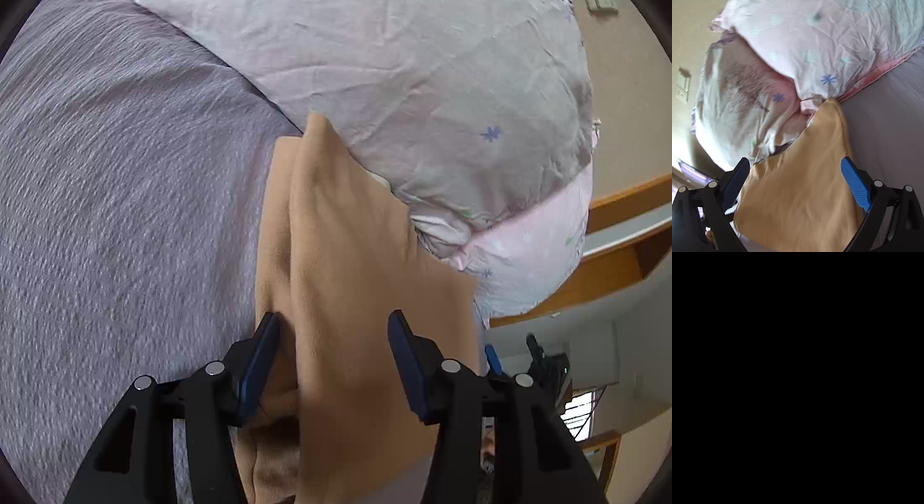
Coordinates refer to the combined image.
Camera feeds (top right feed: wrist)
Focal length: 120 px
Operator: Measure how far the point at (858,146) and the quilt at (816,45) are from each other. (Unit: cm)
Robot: 15.9cm.
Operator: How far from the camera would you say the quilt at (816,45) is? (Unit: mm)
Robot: 148mm.
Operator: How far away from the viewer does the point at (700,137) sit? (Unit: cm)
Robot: 38.1cm.
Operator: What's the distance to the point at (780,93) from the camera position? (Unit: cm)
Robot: 26.0cm.
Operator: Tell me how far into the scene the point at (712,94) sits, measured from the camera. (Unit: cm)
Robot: 24.6cm.
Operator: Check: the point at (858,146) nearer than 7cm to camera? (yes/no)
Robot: No.
